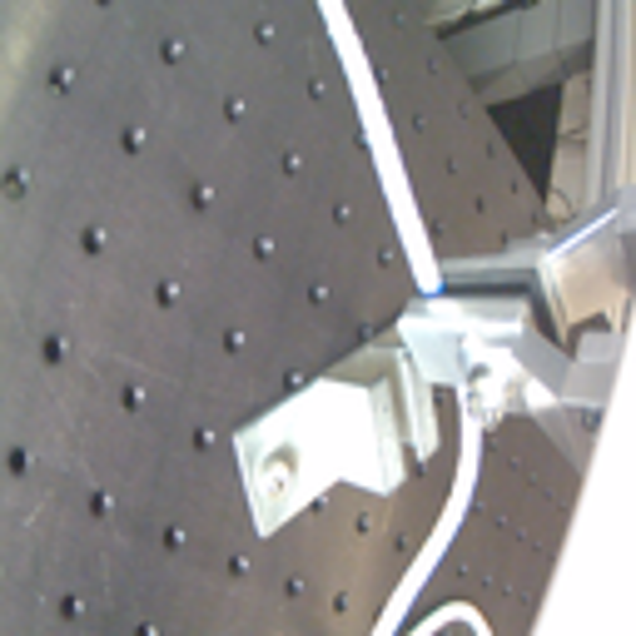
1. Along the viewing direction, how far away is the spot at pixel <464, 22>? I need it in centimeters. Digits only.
103.2
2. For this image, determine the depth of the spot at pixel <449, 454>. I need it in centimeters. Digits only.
23.1
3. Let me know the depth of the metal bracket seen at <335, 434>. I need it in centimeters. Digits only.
18.0
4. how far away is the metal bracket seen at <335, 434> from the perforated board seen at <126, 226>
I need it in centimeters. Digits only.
8.8
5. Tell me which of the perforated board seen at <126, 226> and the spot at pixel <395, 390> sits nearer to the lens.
perforated board seen at <126, 226>
